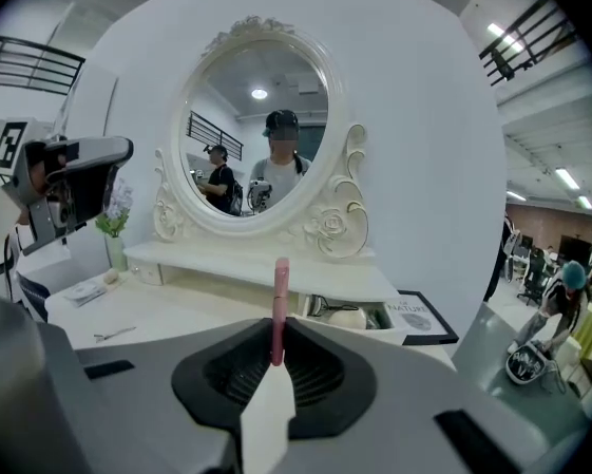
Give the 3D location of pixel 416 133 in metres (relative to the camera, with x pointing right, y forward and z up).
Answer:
(0.298, 0.306, 0.253)

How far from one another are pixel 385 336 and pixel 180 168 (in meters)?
0.637

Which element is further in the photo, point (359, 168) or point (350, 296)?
point (359, 168)

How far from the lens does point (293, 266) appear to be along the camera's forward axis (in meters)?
0.353

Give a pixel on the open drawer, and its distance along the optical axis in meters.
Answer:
(350, 314), 0.225 meters

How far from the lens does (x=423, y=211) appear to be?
0.341 metres

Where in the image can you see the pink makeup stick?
[279, 300]

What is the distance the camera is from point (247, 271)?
309 millimetres

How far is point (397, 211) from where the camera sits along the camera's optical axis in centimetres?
34.5

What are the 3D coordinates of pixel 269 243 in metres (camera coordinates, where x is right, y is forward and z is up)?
(-0.067, 0.399, -0.016)

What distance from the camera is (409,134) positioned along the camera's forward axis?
307 mm

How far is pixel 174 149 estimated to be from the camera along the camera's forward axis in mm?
386

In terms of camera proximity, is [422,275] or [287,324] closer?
[287,324]

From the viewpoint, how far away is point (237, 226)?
0.389 m

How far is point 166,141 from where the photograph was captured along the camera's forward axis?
1.225 ft

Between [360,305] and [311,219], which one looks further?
[311,219]

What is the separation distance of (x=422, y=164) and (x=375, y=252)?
0.251 metres

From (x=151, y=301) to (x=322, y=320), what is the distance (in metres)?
0.396

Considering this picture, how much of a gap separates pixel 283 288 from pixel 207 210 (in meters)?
0.404
